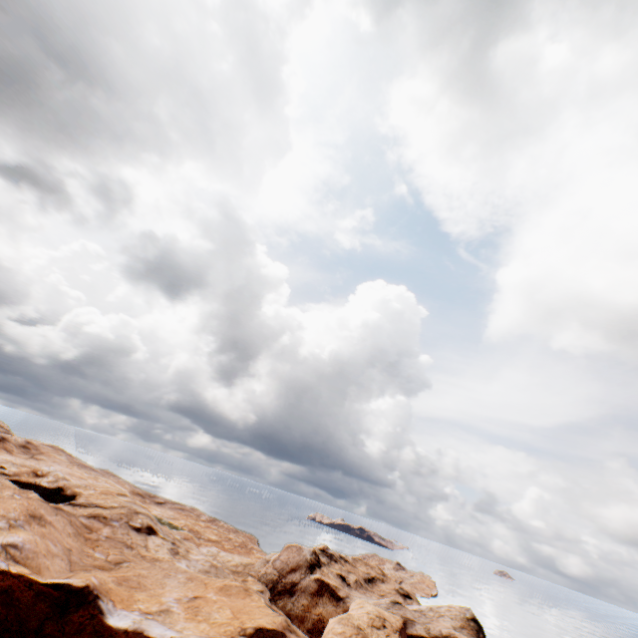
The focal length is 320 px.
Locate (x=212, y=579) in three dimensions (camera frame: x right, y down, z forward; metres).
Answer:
(-8.91, 21.89, 26.78)

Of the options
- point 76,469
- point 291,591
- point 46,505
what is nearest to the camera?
point 46,505

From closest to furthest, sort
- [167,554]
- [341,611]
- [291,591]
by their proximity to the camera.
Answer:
[167,554]
[341,611]
[291,591]

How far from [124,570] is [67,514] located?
6.59 metres

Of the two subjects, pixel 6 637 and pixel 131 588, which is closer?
pixel 6 637

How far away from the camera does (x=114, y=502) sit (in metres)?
32.4

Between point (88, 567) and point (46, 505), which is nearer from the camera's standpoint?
point (88, 567)

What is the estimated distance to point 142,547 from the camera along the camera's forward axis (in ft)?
94.3

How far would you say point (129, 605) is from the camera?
19453 millimetres

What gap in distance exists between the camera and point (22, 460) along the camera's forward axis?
39.2m

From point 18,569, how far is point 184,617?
1007 centimetres

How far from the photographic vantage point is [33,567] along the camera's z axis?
19.0 m

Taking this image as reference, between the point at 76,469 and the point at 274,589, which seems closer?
the point at 274,589

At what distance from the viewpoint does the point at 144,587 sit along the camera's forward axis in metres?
23.0

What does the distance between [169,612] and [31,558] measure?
9068mm

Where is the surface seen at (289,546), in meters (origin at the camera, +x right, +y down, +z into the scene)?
(-3.80, 29.41, 41.19)

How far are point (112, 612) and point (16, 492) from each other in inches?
486

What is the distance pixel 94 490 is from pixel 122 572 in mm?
13101

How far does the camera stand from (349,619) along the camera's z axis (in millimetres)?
24828

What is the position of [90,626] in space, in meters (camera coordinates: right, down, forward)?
(-12.57, 16.90, 17.53)

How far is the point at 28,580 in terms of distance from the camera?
1752 cm

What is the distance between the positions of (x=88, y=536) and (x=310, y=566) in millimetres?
24216

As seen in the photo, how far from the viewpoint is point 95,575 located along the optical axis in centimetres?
1956
